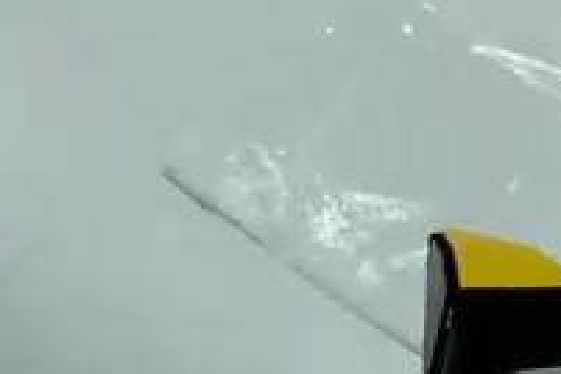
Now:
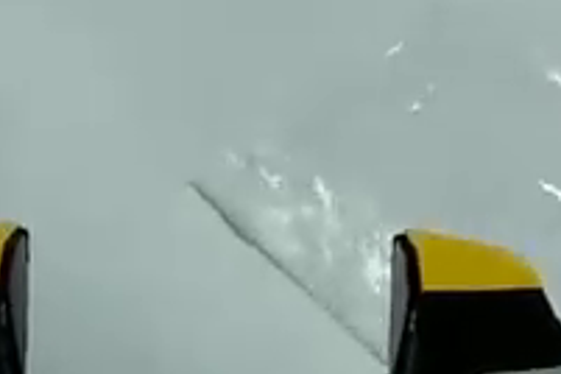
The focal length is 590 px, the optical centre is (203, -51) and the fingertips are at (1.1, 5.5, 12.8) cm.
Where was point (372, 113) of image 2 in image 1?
[318, 95]
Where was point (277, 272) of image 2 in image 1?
[240, 235]
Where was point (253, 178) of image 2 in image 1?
[213, 158]
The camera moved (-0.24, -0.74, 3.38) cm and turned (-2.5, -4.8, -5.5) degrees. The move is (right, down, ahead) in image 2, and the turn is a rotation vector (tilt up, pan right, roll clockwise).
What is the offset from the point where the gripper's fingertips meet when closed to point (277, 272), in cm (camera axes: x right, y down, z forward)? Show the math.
Same point in image 1: (240, 235)
Lens distortion: too large to triangulate
Depth by eye ≈ 20.3 cm
Right of the camera ≈ 2.9 cm
Down from the camera ≈ 12.5 cm
Offset = (right, down, depth) - fingertips = (2.9, 12.5, 20.3) - (1.1, 5.5, 12.8) = (1.8, 7.0, 7.5) cm
Between the fingers? no
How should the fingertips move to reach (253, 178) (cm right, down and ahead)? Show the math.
Same point in image 1: (213, 158)
Lens distortion: large, but it has little effect on this depth
With the camera's turn undone = (213, 158) rotated by (2.5, 4.8, 5.5) degrees = (243, 133)
Parallax in y = 133 - 178 = -45 px
Pixels from centre = 133 - (-51) = 184 px
Depth = (focal length · move down - pixels from centre · move ahead) / parallax = (590 · (-0.74) - 184 · 3.38) / (-45) = (-436.6 - 621.92) / (-45) = -1058.52 / (-45) = 23.5 cm
Right of the camera ≈ 2.1 cm
Down from the camera ≈ 9.7 cm
Offset = (right, down, depth) - fingertips = (2.1, 9.7, 23.5) - (1.1, 5.5, 12.8) = (1.0, 4.2, 10.7) cm
Between the fingers? no
